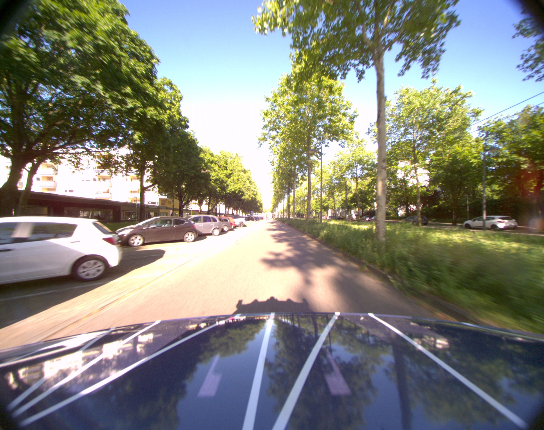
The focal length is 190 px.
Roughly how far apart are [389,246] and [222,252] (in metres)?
6.72

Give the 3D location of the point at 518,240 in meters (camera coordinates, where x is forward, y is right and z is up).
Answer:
(9.60, 12.36, -1.15)

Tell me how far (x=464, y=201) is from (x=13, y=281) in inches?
1861

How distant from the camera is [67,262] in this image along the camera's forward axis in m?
4.23

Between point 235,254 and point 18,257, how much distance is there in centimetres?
575

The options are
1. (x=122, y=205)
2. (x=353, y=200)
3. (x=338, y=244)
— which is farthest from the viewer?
(x=353, y=200)

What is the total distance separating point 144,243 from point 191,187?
1210cm

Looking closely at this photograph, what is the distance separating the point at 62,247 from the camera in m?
4.21

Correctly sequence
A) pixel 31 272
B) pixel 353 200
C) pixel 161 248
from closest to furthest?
1. pixel 31 272
2. pixel 161 248
3. pixel 353 200

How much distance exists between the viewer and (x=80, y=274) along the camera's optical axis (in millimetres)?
4363

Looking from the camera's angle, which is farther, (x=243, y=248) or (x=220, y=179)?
(x=220, y=179)

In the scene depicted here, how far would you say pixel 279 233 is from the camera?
17824 mm

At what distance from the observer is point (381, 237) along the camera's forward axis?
621 cm

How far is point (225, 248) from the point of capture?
33.6 feet

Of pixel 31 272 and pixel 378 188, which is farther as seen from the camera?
pixel 378 188

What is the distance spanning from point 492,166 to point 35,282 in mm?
31972

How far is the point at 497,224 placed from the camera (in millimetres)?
18365

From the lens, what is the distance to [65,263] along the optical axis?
13.8 ft

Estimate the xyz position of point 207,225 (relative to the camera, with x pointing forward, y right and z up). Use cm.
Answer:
(1411, -487, -64)

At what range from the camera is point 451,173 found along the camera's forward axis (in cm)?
2491

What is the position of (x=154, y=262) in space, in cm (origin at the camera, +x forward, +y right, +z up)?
(694, -430, -166)

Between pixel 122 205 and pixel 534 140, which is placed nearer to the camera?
pixel 534 140

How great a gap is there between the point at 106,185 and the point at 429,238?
61746mm
